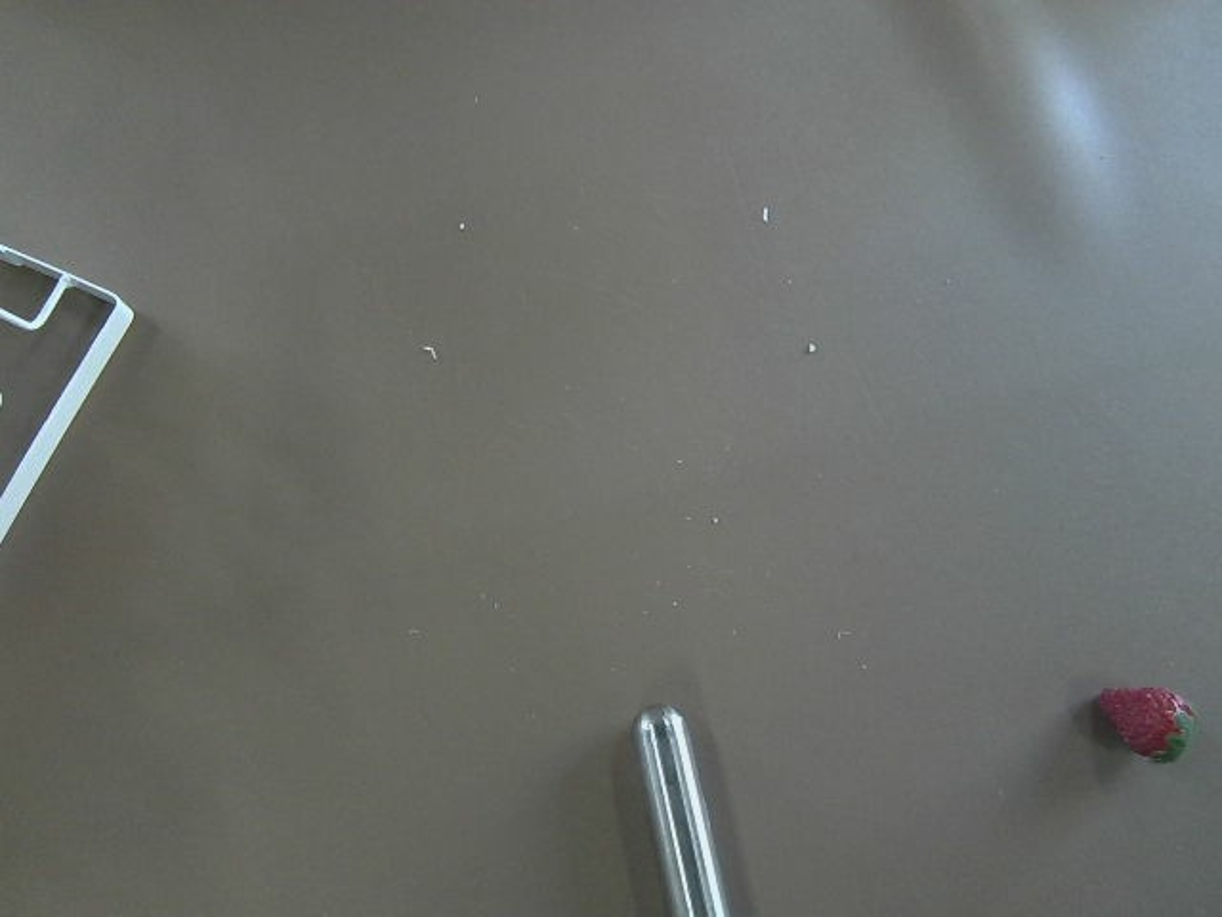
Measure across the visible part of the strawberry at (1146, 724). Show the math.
Real size ~ 2.8 cm
Endpoints: (1146, 688), (1146, 755)
Size in pixels = 755 - 688 = 67 px
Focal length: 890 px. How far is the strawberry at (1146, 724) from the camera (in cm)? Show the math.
Depth = focal length * real size / size in pixels = 890 * 2.8 / 67 = 37.2 cm
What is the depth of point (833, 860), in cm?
36.9
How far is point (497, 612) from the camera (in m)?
0.375
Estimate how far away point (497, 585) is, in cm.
37.7
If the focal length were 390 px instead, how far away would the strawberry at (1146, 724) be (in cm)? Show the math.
Depth = focal length * real size / size in pixels = 390 * 2.8 / 67 = 16.3 cm
